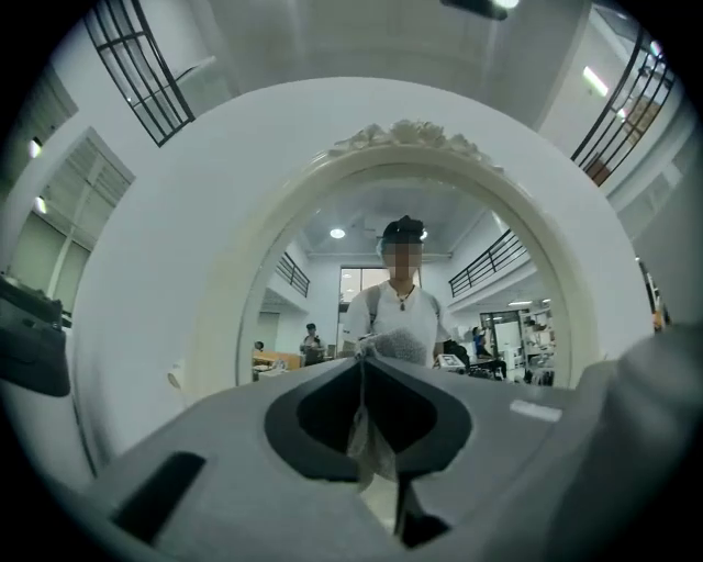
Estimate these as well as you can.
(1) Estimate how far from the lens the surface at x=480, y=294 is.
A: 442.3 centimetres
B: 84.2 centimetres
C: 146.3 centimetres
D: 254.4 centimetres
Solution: A
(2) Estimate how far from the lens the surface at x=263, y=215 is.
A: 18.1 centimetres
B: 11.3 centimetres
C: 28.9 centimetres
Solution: A
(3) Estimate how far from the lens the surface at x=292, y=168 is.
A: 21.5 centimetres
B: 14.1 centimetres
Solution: A
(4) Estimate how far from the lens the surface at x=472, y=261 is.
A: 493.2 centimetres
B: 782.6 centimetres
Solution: A
